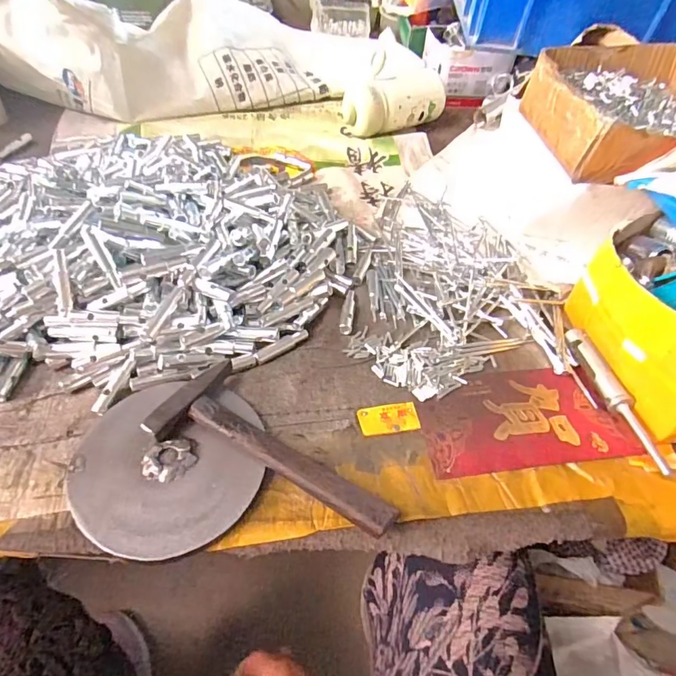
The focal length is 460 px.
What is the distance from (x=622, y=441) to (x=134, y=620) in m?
0.787

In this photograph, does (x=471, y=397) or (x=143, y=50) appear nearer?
(x=471, y=397)

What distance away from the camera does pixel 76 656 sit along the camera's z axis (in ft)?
1.257

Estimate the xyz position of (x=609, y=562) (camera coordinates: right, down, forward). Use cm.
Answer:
(35.4, 29.2, 59.7)

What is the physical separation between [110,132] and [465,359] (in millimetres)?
557

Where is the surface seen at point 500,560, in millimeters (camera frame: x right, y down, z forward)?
(133, 183, 376)

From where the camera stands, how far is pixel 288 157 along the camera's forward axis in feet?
1.965

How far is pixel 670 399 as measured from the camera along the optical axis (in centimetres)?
33.0

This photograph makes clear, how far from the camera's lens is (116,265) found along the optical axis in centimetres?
38.3

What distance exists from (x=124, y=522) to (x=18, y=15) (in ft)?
2.077

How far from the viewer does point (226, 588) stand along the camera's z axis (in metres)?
0.789

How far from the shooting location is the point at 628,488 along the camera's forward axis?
323 millimetres

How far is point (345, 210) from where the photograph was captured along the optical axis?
53.8 cm

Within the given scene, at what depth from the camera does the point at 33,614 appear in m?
0.370

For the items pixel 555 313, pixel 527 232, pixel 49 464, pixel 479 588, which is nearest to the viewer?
pixel 49 464

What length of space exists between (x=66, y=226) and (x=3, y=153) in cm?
29.5

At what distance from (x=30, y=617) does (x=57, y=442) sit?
161 millimetres

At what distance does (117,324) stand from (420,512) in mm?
267

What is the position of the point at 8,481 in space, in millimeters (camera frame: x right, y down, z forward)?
(-220, 96, 306)

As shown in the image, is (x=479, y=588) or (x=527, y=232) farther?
(x=527, y=232)

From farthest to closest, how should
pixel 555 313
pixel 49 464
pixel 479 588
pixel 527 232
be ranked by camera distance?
pixel 527 232
pixel 555 313
pixel 479 588
pixel 49 464

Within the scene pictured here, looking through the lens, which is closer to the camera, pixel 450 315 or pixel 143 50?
pixel 450 315

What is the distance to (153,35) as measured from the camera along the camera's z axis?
62.1cm
